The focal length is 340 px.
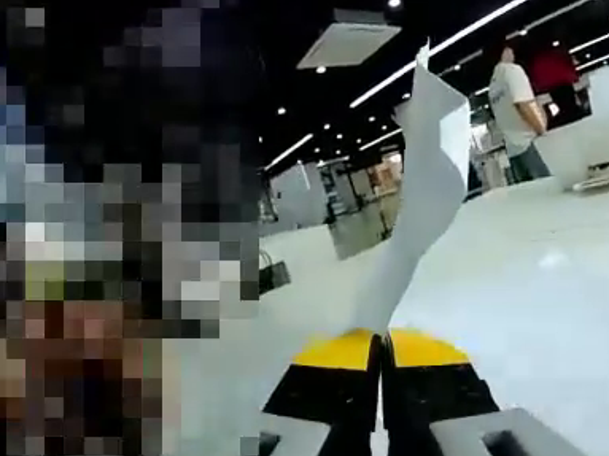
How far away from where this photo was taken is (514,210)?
65.2 cm

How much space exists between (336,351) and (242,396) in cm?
26.5

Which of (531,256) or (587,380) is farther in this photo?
(531,256)

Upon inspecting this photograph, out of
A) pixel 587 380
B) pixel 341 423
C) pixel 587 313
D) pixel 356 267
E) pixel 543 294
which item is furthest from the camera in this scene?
pixel 356 267

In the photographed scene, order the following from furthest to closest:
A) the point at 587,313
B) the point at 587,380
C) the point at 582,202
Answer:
the point at 582,202, the point at 587,313, the point at 587,380

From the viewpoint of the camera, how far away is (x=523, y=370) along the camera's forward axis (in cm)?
18.2

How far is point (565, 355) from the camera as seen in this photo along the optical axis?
0.554 feet

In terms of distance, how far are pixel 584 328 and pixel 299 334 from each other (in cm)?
34.4

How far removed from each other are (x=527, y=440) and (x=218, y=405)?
321 millimetres

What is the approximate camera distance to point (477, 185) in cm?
282.0

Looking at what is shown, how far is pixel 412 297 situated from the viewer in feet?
1.381

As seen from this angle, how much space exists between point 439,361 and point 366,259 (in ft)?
2.293

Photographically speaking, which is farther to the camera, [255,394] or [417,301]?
[417,301]

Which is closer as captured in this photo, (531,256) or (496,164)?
(531,256)

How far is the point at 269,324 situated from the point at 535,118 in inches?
76.93

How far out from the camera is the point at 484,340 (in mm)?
247

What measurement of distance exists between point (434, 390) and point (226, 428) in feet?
0.835

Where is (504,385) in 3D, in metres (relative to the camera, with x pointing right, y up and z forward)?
(0.126, -0.114, 0.179)

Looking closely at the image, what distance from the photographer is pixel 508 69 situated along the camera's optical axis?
1.662 meters

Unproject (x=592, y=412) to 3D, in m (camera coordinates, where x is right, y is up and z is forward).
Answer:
(0.144, -0.112, 0.111)

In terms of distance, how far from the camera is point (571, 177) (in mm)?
593

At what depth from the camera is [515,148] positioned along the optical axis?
5.839 ft

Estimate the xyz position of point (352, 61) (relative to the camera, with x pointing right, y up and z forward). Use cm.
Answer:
(50.4, 196.0, 356.2)
